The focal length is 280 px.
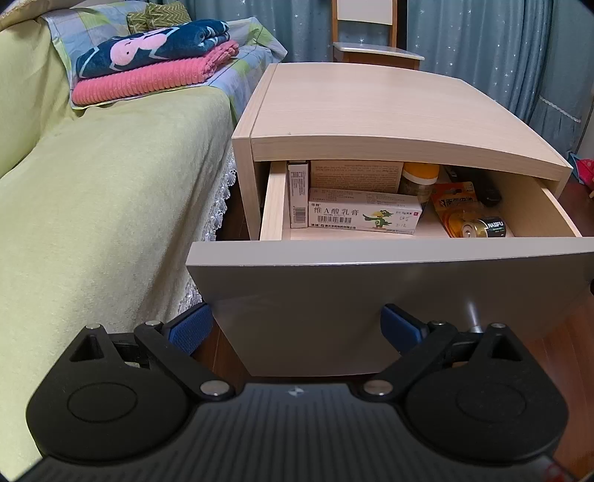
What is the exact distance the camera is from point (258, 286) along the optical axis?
0.13 metres

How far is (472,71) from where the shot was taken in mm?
1186

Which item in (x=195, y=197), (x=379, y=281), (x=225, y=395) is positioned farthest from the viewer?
(x=195, y=197)

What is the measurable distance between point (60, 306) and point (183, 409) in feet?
0.80

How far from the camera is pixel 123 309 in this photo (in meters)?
0.28

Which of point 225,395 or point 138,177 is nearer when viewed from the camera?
point 225,395

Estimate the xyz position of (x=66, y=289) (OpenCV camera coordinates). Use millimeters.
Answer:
(-227, 41, 207)

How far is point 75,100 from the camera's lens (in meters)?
0.63

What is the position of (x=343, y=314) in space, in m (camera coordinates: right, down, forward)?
(0.022, 0.034, 0.141)

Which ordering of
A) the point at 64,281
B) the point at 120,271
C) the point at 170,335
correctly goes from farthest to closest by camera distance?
1. the point at 120,271
2. the point at 64,281
3. the point at 170,335

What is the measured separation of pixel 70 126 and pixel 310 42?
4.145 feet

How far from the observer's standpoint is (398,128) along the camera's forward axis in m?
0.25

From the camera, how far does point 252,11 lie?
1.12 m

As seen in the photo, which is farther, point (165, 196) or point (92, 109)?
point (92, 109)

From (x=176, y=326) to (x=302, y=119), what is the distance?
0.742ft

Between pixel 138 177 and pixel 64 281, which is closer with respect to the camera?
pixel 64 281

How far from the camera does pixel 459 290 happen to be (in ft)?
0.43

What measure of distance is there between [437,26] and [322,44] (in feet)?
2.16

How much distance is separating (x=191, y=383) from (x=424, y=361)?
0.06 meters

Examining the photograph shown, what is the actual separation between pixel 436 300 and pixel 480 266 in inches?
1.22

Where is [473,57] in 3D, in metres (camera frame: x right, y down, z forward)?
(0.986, -1.076, 1.112)

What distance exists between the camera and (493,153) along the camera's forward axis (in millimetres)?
234

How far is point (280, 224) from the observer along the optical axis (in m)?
0.22
